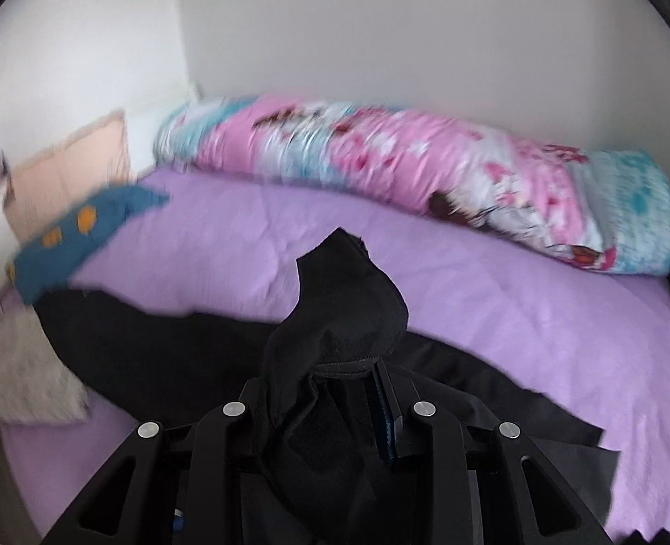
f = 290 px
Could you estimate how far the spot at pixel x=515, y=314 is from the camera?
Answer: 0.445 m
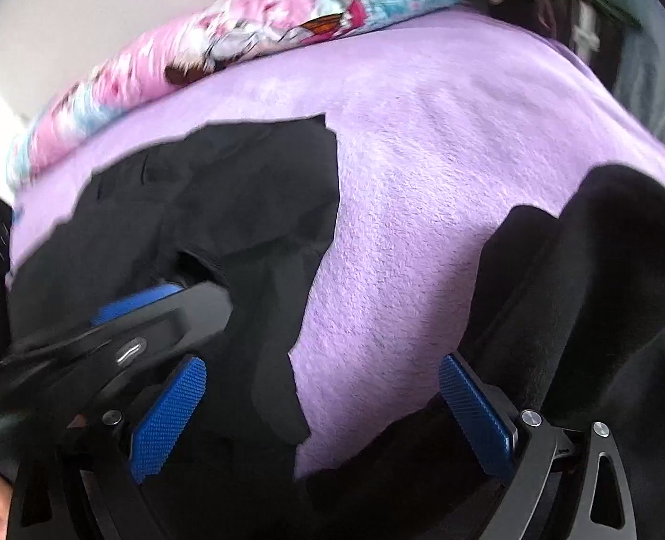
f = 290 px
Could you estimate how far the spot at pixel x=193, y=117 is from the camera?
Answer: 0.526 m
